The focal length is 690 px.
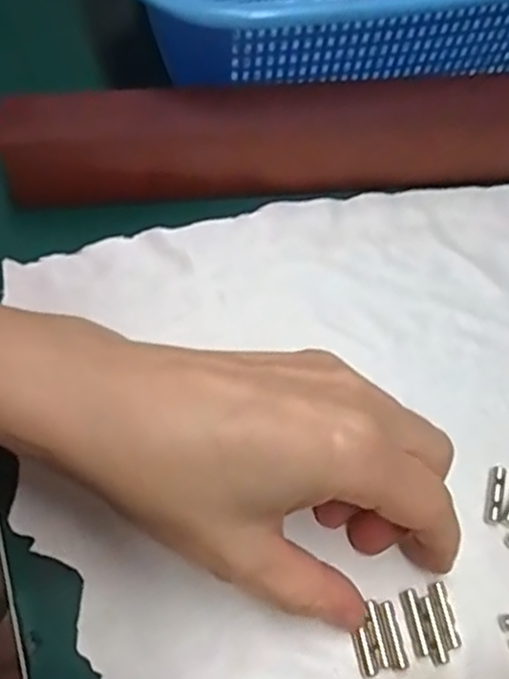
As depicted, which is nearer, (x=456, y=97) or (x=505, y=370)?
(x=505, y=370)

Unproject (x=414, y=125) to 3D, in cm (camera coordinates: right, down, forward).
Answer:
(7.0, -9.2, 29.6)

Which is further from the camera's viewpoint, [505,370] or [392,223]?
[392,223]

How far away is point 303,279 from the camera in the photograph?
0.918 ft

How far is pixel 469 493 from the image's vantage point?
24.1cm

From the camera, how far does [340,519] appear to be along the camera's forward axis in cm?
23.0

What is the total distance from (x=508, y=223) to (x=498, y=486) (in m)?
0.121

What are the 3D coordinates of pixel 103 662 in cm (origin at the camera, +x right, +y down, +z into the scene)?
(-4.7, 10.0, 21.4)

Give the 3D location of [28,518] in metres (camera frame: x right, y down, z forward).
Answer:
(-0.077, 0.061, 0.235)

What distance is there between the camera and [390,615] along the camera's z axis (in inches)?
8.63

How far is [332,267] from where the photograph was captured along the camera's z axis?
28.3cm

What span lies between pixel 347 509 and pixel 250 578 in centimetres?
5.0

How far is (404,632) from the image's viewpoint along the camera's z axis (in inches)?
8.57

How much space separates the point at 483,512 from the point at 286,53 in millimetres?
194

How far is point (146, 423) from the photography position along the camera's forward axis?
177mm

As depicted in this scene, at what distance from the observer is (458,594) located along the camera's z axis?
225mm

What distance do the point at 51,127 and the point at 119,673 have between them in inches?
7.62

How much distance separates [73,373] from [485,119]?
21.7 cm

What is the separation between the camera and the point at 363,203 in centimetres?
30.2

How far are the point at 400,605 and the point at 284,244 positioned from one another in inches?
5.76
